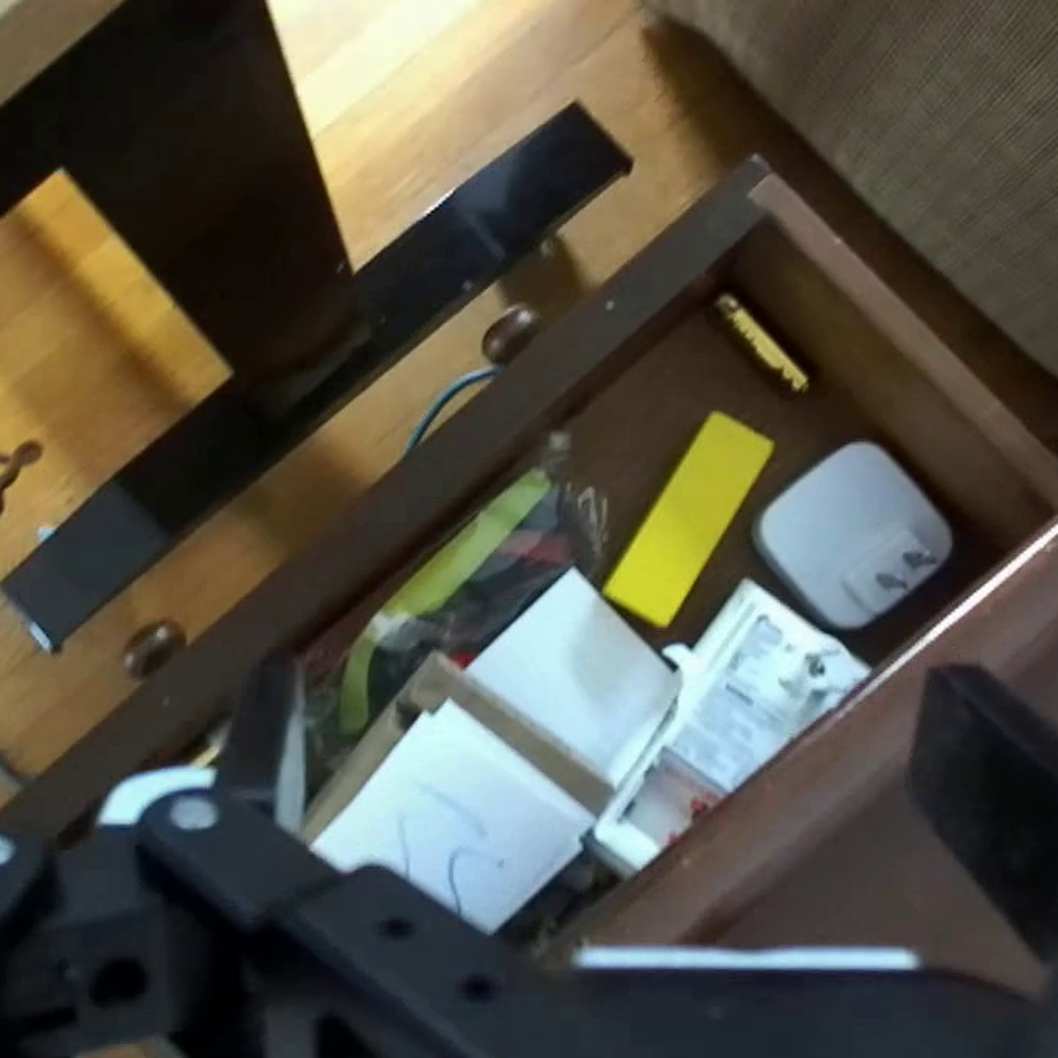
Looking at the yellow block @ column 690, row 518, how wide is it? A rough figure will do. Answer: ~3 centimetres.
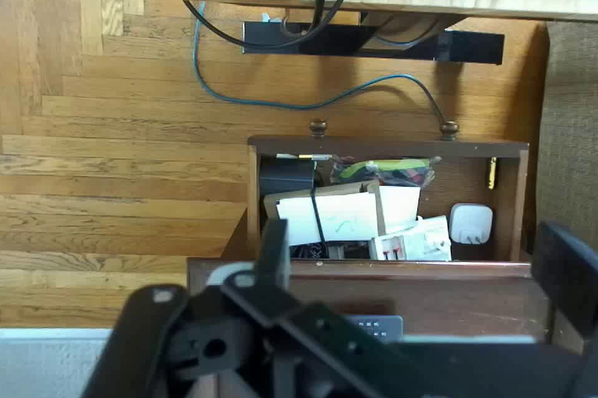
Looking at the charger @ column 470, row 223, how wide is it? A rough figure will do. Answer: ~7 centimetres.
